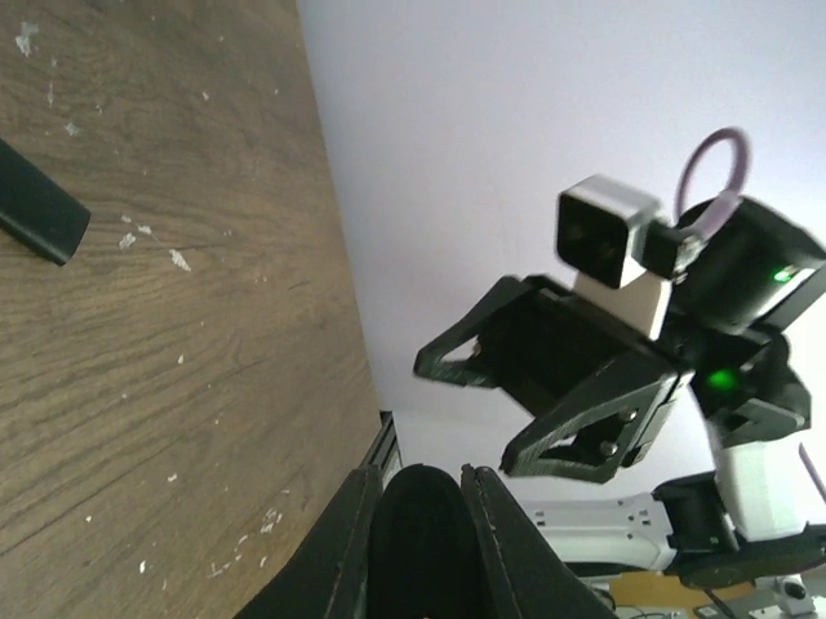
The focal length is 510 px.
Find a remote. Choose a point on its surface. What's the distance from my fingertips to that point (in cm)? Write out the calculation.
Where the fingertips would meet: at (421, 498), depth ≈ 9.5 cm
Remote: at (420, 548), depth ≈ 6.6 cm
Ahead = object depth − fingertip depth = 6.6 − 9.5 = -2.9 cm
Right of the fingertips ≈ 0.0 cm
Down from the fingertips ≈ -0.4 cm
Straight-line distance = √(ahead² + right² + down²) = √((-2.9)² + 0.0² + (-0.4)²) = 2.9 cm
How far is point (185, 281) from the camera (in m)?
0.36
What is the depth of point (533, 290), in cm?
27.3
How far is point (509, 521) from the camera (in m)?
0.07
